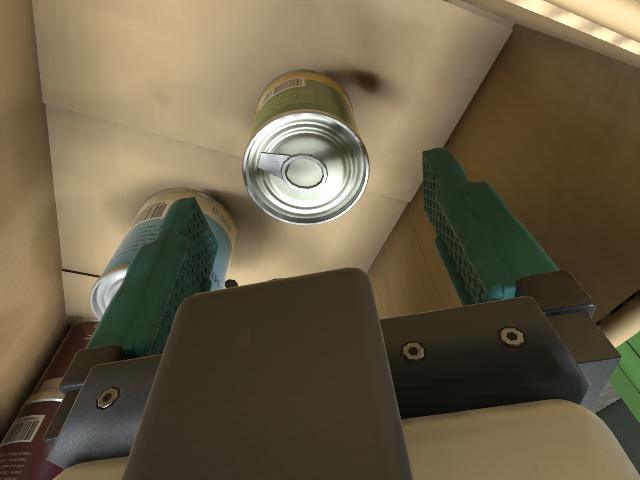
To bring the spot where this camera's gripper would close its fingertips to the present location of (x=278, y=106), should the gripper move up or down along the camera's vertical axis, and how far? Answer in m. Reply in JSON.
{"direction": "up", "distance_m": 0.046}

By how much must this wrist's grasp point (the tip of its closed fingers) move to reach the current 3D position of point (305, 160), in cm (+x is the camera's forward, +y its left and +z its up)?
(1.8, 0.4, 2.2)

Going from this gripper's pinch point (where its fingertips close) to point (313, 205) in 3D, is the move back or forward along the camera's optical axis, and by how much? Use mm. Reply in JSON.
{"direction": "forward", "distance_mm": 33}

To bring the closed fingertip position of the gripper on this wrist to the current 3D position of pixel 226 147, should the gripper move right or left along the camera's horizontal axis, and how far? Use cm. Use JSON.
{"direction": "left", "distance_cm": 5.8}

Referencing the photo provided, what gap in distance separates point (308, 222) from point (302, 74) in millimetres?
84

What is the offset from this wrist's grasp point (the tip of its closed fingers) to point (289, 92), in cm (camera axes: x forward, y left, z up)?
(2.4, 1.2, 5.7)

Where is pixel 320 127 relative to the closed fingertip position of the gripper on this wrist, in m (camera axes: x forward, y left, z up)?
(0.007, -0.004, 0.034)

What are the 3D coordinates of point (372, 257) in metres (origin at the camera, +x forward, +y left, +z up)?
(0.311, -0.045, -0.015)

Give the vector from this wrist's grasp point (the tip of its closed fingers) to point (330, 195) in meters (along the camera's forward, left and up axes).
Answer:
(0.030, -0.009, 0.006)

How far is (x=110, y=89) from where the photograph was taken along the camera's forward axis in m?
0.21

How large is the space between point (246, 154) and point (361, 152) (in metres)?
0.05

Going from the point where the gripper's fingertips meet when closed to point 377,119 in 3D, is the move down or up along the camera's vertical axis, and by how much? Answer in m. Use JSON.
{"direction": "up", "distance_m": 0.060}

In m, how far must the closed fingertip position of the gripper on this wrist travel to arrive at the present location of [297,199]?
0.03

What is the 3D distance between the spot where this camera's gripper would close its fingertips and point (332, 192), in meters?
0.03

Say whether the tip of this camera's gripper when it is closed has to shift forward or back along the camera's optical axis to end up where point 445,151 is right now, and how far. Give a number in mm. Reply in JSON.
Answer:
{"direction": "back", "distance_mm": 18}

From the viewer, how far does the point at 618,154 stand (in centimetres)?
12.9

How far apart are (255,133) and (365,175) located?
5.6cm

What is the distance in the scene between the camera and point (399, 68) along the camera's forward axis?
0.21 metres

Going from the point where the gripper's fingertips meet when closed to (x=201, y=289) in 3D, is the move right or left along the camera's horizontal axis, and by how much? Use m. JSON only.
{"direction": "left", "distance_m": 0.043}

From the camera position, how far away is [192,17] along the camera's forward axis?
0.19 m
